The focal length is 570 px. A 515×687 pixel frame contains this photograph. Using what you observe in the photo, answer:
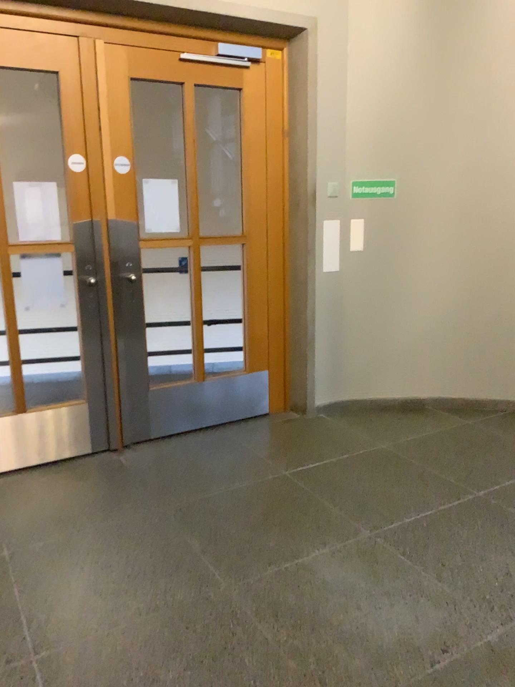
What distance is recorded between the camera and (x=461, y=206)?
375cm

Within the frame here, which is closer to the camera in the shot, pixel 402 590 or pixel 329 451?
pixel 402 590

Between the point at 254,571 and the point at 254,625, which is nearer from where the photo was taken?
the point at 254,625

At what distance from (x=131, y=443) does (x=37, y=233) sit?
133cm

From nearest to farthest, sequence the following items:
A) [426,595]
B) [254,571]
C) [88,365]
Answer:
[426,595] < [254,571] < [88,365]

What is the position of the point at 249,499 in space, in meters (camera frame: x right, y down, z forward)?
(-0.03, 0.79, 2.77)

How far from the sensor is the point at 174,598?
2.07 meters

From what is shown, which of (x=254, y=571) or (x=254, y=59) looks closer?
(x=254, y=571)

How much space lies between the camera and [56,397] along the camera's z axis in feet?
11.6

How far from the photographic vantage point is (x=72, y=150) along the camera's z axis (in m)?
2.98

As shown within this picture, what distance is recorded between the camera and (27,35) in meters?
2.80

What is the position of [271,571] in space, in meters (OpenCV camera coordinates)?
(0.06, 0.91, 2.21)

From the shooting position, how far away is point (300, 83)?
341 centimetres

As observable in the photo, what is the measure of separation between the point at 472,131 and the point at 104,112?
226 centimetres

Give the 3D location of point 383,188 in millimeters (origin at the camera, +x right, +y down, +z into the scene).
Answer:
(827, -963, 3730)

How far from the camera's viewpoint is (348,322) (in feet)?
12.8

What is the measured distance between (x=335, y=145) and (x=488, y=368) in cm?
183

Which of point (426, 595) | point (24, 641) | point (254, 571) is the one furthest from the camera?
point (254, 571)

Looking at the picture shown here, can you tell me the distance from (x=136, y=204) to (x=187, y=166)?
0.38 m

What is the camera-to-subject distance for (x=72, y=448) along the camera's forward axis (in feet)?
10.7

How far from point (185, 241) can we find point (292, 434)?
1.36 metres

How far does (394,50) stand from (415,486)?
2614 mm

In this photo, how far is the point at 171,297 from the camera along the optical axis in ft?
11.4
